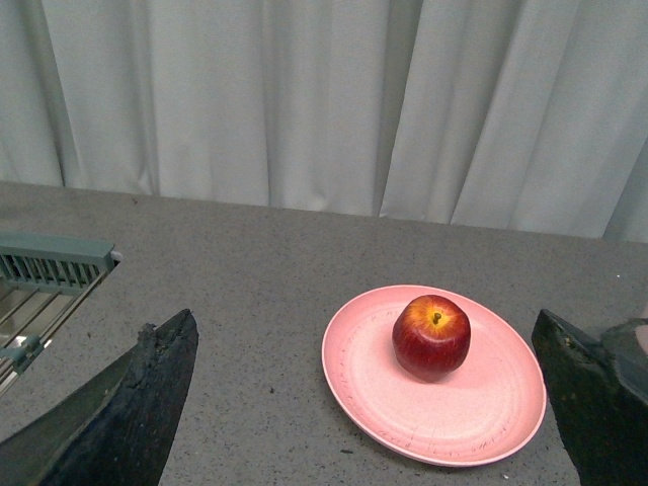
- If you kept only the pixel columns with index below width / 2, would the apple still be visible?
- no
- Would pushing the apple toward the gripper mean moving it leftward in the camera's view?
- yes
